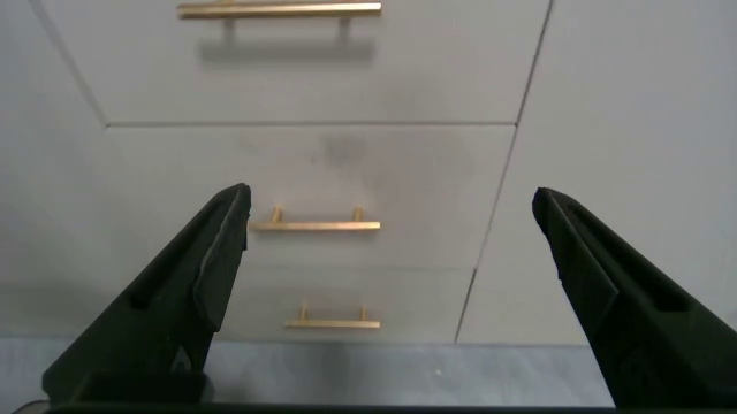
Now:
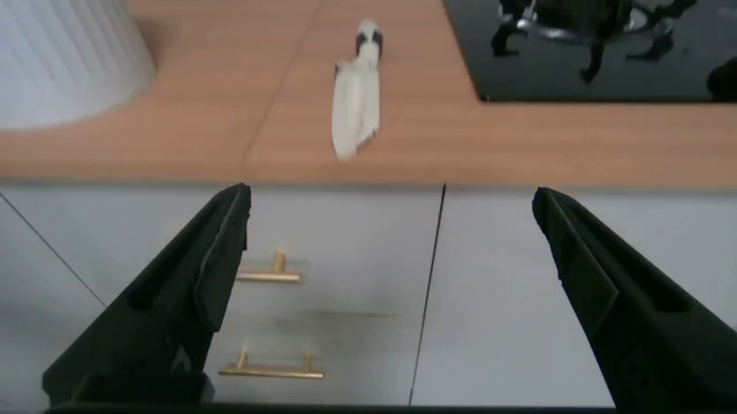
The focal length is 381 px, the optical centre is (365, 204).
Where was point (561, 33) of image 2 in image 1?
out of view
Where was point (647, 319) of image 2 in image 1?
on the gripper
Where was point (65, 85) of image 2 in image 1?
out of view
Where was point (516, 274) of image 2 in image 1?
[634, 75]
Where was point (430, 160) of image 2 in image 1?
out of view
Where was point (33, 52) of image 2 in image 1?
out of view
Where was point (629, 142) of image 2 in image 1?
out of view
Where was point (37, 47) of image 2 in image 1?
out of view
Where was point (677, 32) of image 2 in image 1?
out of view
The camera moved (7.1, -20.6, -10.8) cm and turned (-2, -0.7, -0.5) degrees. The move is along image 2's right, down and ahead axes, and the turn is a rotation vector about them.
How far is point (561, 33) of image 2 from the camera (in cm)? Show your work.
In image 1: out of view, so can't triangulate
Depth by eye ≈ 44.9 cm
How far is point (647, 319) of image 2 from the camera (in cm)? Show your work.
In image 1: it moves with the camera, so can't triangulate
Depth by eye ≈ 7.6 cm
